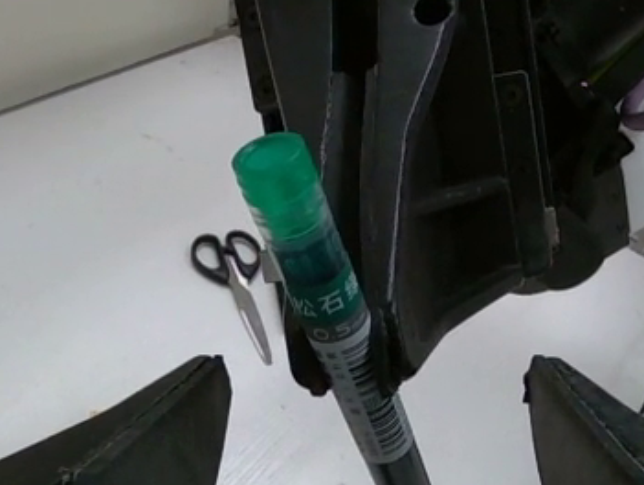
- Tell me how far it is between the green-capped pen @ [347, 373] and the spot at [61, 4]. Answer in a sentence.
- The green-capped pen @ [347, 373] and the spot at [61, 4] are 0.81 meters apart.
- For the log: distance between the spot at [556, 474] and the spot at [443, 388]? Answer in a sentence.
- The actual distance between the spot at [556, 474] and the spot at [443, 388] is close to 0.49 meters.
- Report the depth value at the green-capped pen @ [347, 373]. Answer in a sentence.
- Along the camera's viewing axis, the green-capped pen @ [347, 373] is 0.10 meters out.
